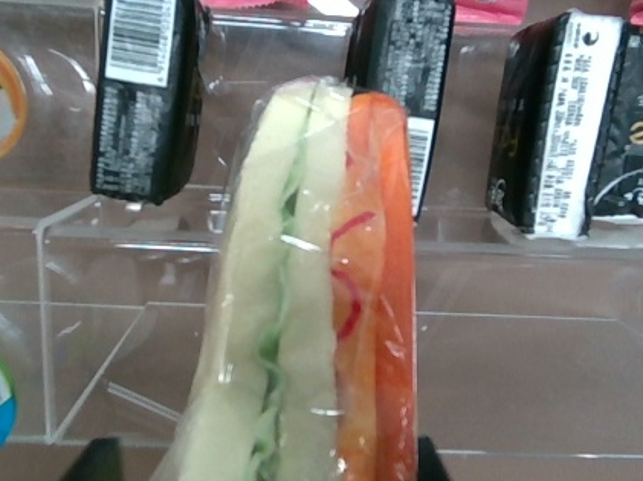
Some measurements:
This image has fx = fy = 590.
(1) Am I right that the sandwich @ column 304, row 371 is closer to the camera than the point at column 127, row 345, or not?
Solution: yes
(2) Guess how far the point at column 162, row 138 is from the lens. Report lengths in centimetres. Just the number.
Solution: 19.1
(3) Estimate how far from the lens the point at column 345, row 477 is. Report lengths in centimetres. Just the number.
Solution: 11.8
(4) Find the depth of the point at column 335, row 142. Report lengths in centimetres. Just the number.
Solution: 15.9
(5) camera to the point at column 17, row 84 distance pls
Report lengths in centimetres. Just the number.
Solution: 23.2
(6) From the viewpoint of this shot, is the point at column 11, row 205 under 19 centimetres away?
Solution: no
